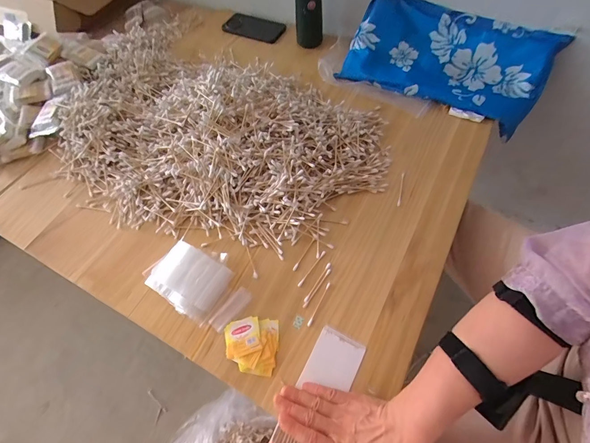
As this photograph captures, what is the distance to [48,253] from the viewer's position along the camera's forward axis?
1.646 ft

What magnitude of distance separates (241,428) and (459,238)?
593 mm

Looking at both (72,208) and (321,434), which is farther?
(72,208)

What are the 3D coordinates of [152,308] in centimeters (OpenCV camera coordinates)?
(-20.5, 12.6, 44.8)

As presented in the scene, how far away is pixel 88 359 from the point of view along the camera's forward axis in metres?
0.86

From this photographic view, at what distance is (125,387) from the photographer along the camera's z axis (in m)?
0.82

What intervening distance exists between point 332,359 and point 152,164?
427 mm

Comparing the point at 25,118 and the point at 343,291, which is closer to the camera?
the point at 343,291

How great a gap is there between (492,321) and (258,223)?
0.33 meters

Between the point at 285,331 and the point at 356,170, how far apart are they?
273mm

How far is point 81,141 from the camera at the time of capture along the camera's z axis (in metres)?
0.56

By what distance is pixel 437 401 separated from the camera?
31.1cm

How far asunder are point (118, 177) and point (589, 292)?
0.64 meters

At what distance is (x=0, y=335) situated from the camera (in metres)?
0.90

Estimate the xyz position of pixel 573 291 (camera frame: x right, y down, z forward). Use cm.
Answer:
(22.9, 5.7, 25.6)

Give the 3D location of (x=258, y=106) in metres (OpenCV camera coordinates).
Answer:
(-0.062, -0.195, 0.528)

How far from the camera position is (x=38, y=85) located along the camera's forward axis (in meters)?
0.61

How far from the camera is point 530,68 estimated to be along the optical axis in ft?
1.53

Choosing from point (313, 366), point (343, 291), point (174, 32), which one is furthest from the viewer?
point (174, 32)

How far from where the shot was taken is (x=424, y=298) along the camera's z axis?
0.44 m

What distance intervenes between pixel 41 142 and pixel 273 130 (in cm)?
46.0

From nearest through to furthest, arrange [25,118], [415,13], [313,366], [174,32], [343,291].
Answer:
1. [313,366]
2. [343,291]
3. [415,13]
4. [25,118]
5. [174,32]

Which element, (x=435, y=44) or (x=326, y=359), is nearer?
(x=326, y=359)
